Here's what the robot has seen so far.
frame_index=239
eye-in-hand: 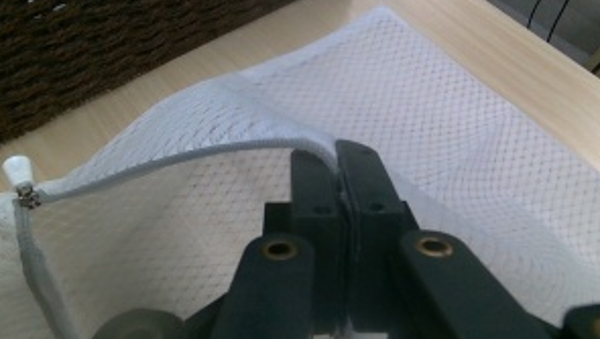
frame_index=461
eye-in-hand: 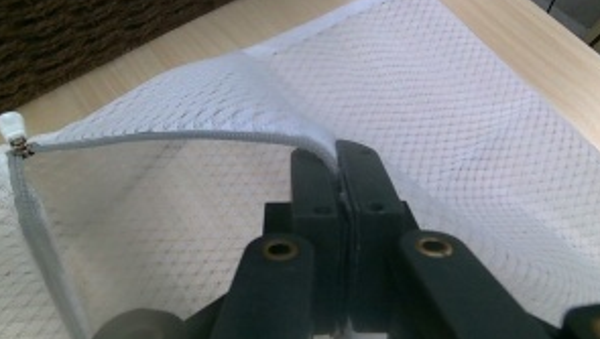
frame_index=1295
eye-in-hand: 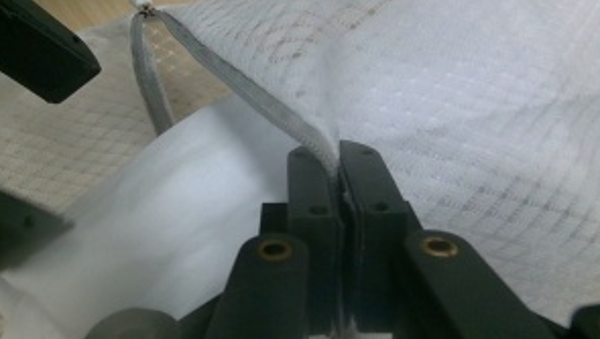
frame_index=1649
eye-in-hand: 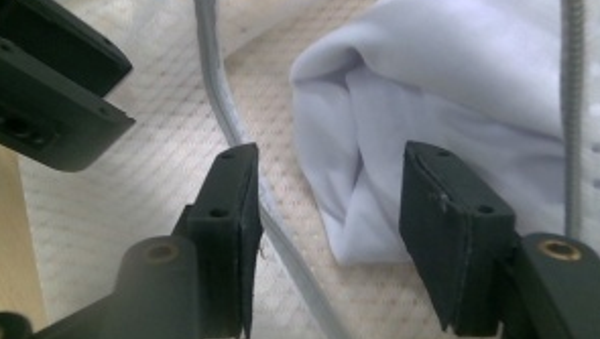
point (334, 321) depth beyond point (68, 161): 2.5 cm
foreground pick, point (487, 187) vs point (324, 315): Point (487, 187)
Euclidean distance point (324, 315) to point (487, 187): 9.4 cm
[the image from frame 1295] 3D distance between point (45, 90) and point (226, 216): 8.7 cm
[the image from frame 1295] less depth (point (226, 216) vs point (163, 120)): Point (226, 216)
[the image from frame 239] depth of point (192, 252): 23.5 cm
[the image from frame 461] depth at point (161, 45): 27.7 cm
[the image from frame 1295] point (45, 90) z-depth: 14.4 cm
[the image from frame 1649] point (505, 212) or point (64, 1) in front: Point (505, 212)
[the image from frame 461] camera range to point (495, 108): 29.7 cm
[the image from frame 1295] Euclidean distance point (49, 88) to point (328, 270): 11.8 cm
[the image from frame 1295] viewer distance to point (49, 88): 14.3 cm
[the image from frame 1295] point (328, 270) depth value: 7.9 cm
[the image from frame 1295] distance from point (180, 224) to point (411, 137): 8.0 cm
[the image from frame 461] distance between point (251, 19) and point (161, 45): 6.4 cm
